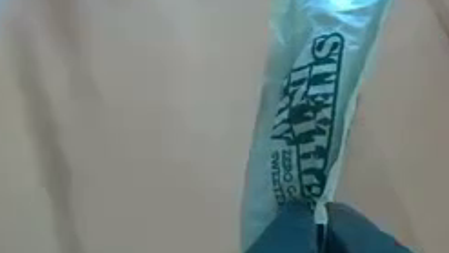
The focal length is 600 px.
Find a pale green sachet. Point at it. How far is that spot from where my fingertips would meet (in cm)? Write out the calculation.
Where the fingertips would meet: pixel (331, 235), depth ≈ 10.9 cm
Pale green sachet: pixel (324, 24), depth ≈ 11.1 cm
Ahead = object depth - fingertip depth = 11.1 - 10.9 = 0.2 cm
Right of the fingertips ≈ -0.1 cm
Down from the fingertips ≈ -3.9 cm
Distance = sqrt(ahead^2 + right^2 + down^2) = sqrt(0.2^2 + (-0.1)^2 + (-3.9)^2) = 3.9 cm
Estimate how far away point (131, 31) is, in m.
0.170
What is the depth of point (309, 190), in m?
0.106
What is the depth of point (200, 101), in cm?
16.5
